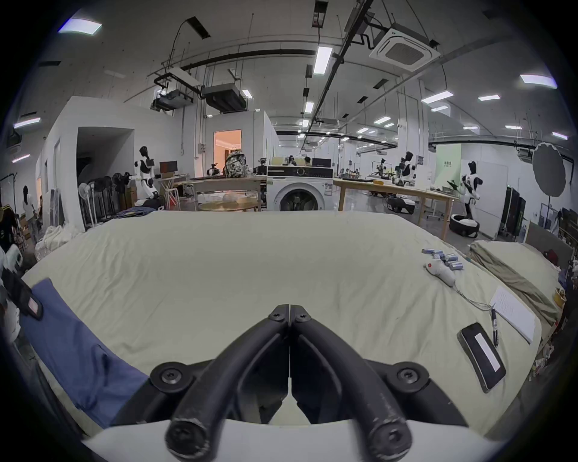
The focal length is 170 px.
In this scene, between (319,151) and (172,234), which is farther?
(319,151)

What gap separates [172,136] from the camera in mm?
4486

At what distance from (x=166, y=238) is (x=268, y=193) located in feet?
3.319

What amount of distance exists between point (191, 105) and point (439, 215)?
8.694 metres

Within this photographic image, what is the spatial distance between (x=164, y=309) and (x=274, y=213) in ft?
2.563

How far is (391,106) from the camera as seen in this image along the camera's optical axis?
5340 millimetres

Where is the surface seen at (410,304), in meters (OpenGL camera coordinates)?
(0.265, -0.161, -0.292)

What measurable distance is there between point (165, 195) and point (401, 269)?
15.653ft

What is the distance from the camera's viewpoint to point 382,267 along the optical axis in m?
0.438

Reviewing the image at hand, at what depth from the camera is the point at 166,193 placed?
3.516 meters

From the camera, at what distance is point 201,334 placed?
0.778 feet

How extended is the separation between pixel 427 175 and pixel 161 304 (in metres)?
2.396

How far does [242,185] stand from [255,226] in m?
0.977

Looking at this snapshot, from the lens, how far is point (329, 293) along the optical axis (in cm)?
35.2

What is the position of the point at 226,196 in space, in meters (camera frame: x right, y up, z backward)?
(-0.751, 0.414, -1.956)

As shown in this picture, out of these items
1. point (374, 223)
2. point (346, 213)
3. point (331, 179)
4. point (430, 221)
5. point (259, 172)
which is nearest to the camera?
point (374, 223)

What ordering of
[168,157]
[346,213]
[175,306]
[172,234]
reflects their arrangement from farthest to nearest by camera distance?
[168,157], [346,213], [172,234], [175,306]

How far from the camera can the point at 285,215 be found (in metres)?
0.938

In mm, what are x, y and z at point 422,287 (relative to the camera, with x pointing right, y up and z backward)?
(345, -144, -338)

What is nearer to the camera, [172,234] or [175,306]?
[175,306]

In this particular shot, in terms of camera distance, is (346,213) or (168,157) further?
(168,157)

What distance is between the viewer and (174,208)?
11.711 feet

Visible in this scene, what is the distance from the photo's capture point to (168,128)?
4.192 m
